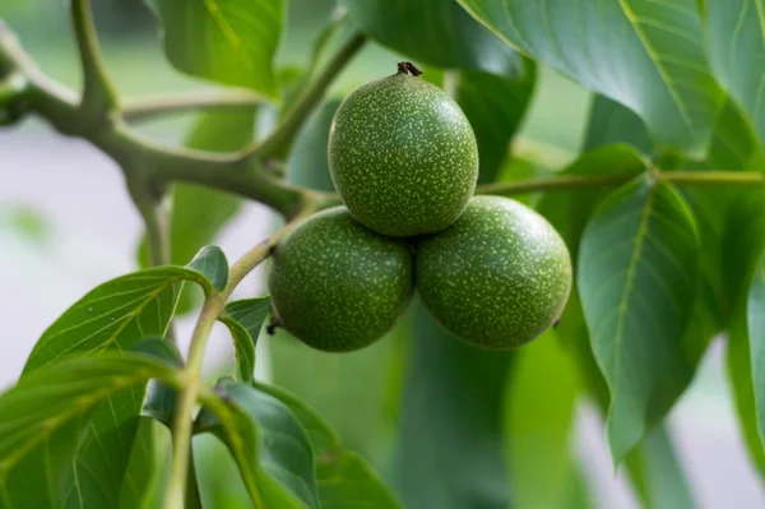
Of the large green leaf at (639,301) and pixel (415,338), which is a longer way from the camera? pixel (415,338)
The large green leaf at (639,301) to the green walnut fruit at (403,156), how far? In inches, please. 3.9in
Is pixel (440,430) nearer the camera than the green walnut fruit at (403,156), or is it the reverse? the green walnut fruit at (403,156)
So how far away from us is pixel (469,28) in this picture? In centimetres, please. 49.0cm
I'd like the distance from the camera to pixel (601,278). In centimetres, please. 47.3cm
